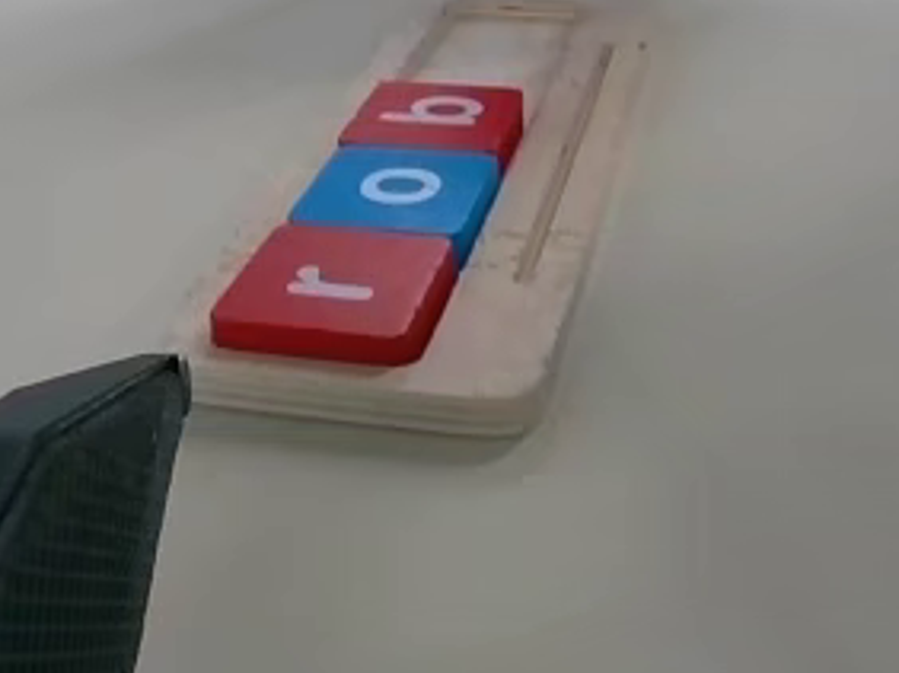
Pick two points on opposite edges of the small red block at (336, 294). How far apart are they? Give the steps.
Actual size ~ 3.3 cm
Edge pixels: (230, 284), (443, 304)
Size in the image = sqrt((443 - 230)**2 + (304 - 284)**2) = 214 px
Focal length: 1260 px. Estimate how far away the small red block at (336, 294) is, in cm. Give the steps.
Depth = focal length * actual size / size in the image = 1260 * 3.3 / 214 = 19.4 cm
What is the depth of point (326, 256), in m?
0.198
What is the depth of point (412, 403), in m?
0.177
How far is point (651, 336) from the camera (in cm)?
20.0
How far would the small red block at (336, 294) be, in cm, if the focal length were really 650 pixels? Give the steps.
Depth = focal length * actual size / size in the image = 650 * 3.3 / 214 = 10.0 cm
